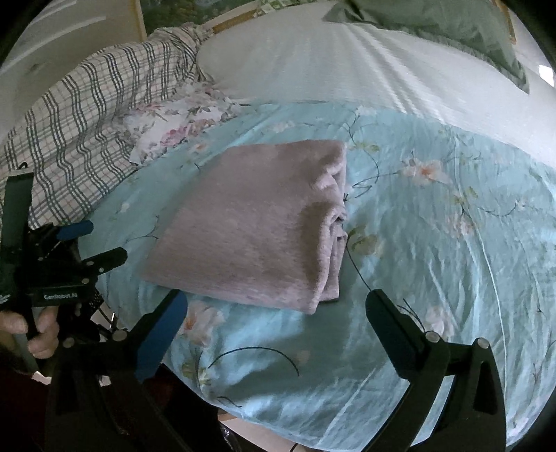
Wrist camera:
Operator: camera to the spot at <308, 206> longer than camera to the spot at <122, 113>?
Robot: no
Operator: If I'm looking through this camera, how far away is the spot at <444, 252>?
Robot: Its depth is about 17.7 centimetres.
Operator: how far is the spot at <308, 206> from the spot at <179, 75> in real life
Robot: I'd say 82.1 centimetres.
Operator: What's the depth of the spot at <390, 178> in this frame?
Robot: Around 31.4 centimetres.
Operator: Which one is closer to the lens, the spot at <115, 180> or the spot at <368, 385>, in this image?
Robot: The closer one is the spot at <368, 385>.
